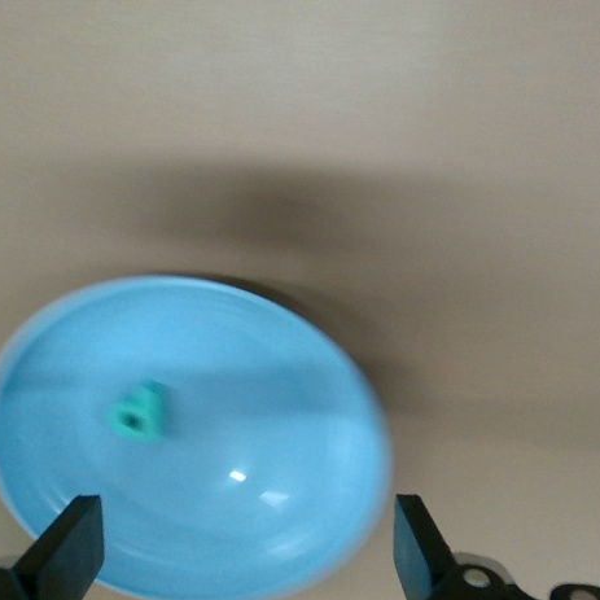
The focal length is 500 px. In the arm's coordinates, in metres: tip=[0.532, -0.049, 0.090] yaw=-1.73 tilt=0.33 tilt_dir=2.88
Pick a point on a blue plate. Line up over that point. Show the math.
Blue plate: pixel (252, 350)
Going straight down, the gripper lands at: (265, 367)
Offset right in the picture ≈ -0.006 m
Offset up in the picture ≈ 0.009 m
Picture right, in the arm's axes = (cos(yaw), sin(yaw)) = (cos(-1.73), sin(-1.73)) = (-0.159, -0.987)
Picture up, in the arm's axes = (-sin(yaw), cos(yaw)) = (0.987, -0.159)
Move = offset right × picture right + offset up × picture up = -0.006 × (-0.159, -0.987) + 0.009 × (0.987, -0.159) = (0.010, 0.004) m
New position = tip + move = (0.532, -0.049) + (0.010, 0.004) = (0.542, -0.045) m
Distance to move = √(0.010² + 0.004²) = 0.011 m
Lined up to begin with (within 0.02 m)? 0.011 < 0.02, so yes
